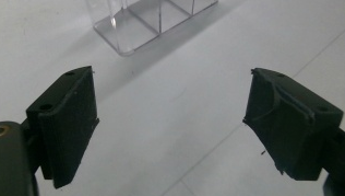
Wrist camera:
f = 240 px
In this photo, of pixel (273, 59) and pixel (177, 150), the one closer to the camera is pixel (177, 150).
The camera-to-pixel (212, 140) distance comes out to 0.169 metres.
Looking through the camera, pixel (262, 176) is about 0.155 metres away.
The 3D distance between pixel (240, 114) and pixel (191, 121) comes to 0.037 metres.
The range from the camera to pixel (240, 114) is 0.182 metres.
